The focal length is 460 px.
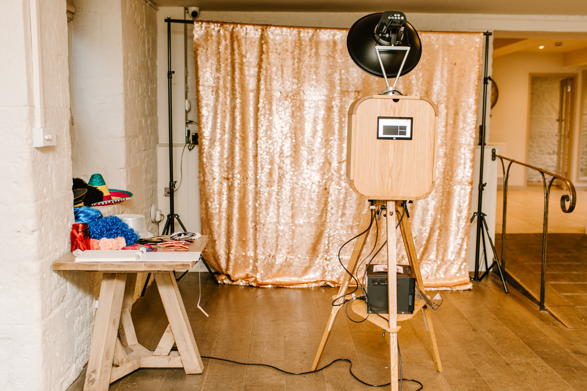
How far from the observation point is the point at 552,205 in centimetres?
645

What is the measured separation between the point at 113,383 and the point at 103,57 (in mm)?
1908

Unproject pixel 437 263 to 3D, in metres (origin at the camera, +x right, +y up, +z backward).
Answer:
(1.12, -0.53, -3.60)

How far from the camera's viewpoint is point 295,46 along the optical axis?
3320mm

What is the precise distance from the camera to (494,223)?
3.82 meters

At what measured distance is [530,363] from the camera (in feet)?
7.84

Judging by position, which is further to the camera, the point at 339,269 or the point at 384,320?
the point at 339,269

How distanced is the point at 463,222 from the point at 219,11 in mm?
2520

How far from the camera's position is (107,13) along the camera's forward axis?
2830 millimetres

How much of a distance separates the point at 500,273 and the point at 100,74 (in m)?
3.18

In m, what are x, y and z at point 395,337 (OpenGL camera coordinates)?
(0.43, -0.60, -1.94)

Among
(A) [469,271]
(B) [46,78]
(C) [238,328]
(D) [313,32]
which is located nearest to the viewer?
(B) [46,78]

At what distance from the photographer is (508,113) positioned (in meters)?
7.83

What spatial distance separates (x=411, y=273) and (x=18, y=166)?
1753 millimetres

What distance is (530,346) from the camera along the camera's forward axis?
8.45 ft

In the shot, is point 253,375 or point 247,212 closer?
point 253,375

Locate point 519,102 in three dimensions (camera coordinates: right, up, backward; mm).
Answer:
(3832, 1573, -7809)

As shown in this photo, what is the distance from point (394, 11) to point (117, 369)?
204 centimetres

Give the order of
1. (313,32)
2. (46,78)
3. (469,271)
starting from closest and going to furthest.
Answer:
(46,78)
(313,32)
(469,271)

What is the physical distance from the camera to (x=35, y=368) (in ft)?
6.18

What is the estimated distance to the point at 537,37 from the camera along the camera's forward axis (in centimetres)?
392

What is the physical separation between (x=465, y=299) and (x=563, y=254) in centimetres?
145
